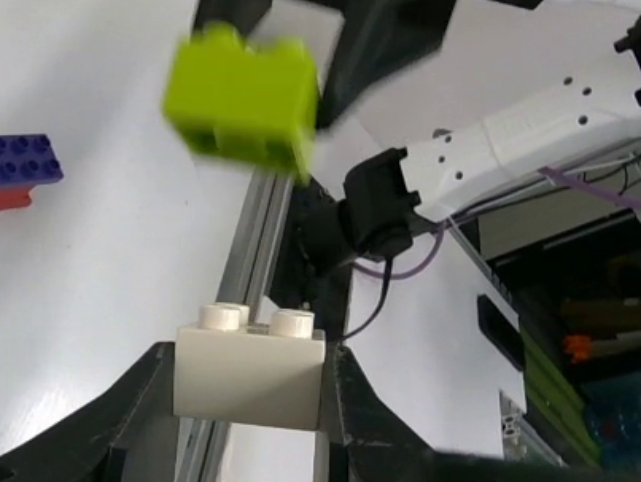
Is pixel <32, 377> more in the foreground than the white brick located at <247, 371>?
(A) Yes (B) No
B
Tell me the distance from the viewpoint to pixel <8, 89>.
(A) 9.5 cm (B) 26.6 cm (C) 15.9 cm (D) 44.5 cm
D
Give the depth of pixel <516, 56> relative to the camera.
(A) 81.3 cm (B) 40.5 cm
A
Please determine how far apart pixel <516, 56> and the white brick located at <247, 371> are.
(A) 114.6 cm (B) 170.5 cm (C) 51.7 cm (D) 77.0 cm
D
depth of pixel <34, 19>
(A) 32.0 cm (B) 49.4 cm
B
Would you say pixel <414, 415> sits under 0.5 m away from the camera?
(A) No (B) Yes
A
